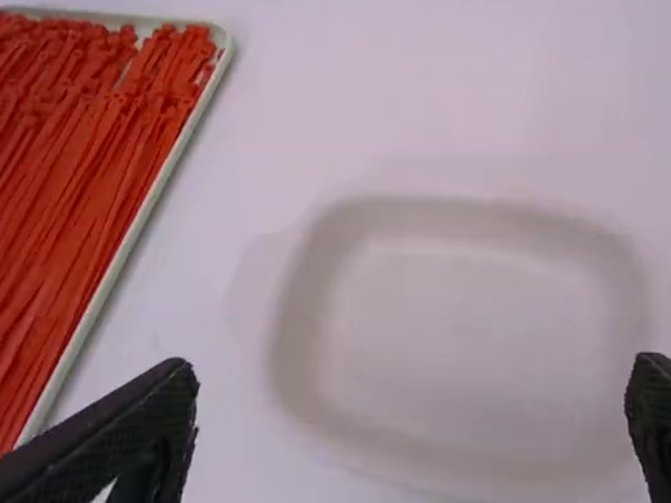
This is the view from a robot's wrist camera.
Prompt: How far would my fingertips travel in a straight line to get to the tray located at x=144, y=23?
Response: 45.0 cm

